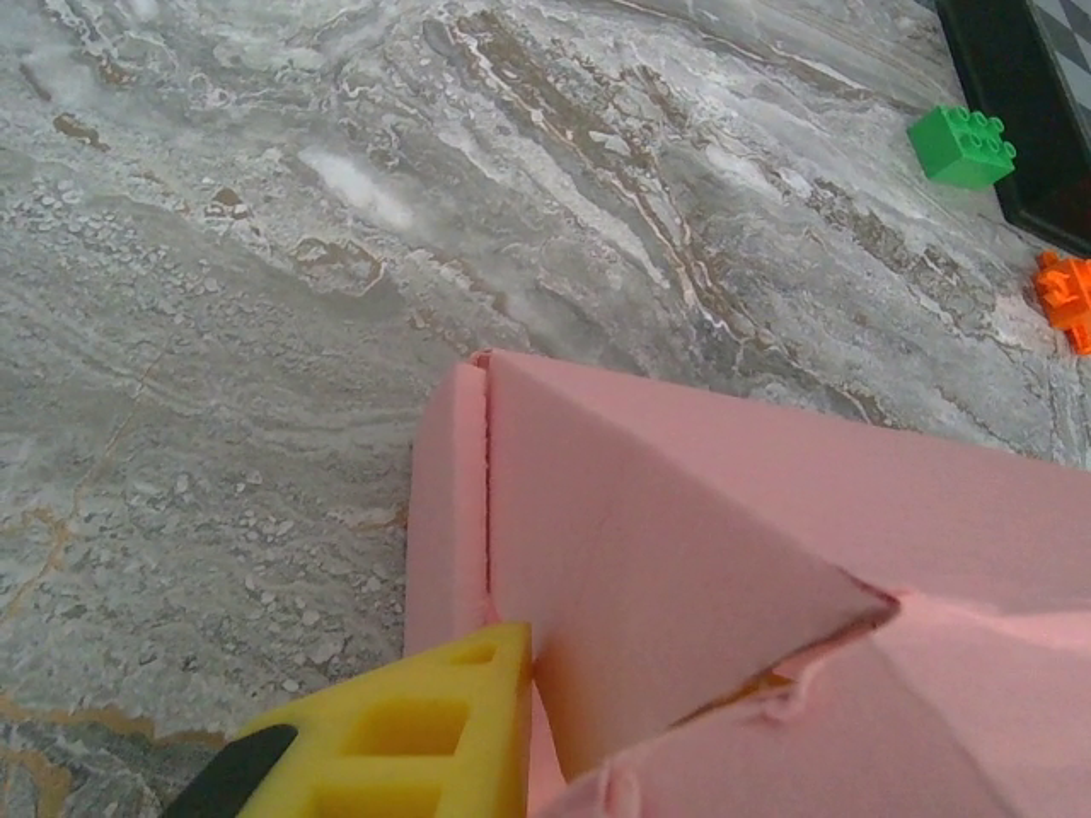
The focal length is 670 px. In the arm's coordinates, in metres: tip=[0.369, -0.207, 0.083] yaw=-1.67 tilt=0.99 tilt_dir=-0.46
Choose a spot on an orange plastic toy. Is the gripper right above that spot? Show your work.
Orange plastic toy: at (1062, 282)
Going straight down, the gripper lands at: (563, 661)
Error right in the image ~ 0.310 m
Error up in the image ~ 0.198 m
Image right, in the arm's axes = (cos(yaw), sin(yaw)) = (cos(-1.67), sin(-1.67)) = (-0.099, -0.995)
Image up, in the arm's axes = (-sin(yaw), cos(yaw)) = (0.995, -0.099)
Move = error right * image right + error up * image up = 0.310 * (-0.099, -0.995) + 0.198 * (0.995, -0.099) = (0.166, -0.328) m
Goal = tip + move = (0.369, -0.207) + (0.166, -0.328) = (0.535, -0.535) m
Length of the move = sqrt(0.166**2 + (-0.328)**2) = 0.368 m
Lined up (within 0.02 m)? 0.368 >= 0.02, so no
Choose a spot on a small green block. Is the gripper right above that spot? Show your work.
Small green block: at (960, 149)
Going straight down, the gripper lands at: (563, 661)
Error right in the image ~ 0.238 m
Error up in the image ~ 0.248 m
Image right, in the arm's axes = (cos(yaw), sin(yaw)) = (cos(-1.67), sin(-1.67)) = (-0.099, -0.995)
Image up, in the arm's axes = (-sin(yaw), cos(yaw)) = (0.995, -0.099)
Move = error right * image right + error up * image up = 0.238 * (-0.099, -0.995) + 0.248 * (0.995, -0.099) = (0.223, -0.261) m
Goal = tip + move = (0.369, -0.207) + (0.223, -0.261) = (0.592, -0.468) m
Length of the move = sqrt(0.223**2 + (-0.261)**2) = 0.343 m
Lined up (within 0.02 m)? 0.343 >= 0.02, so no
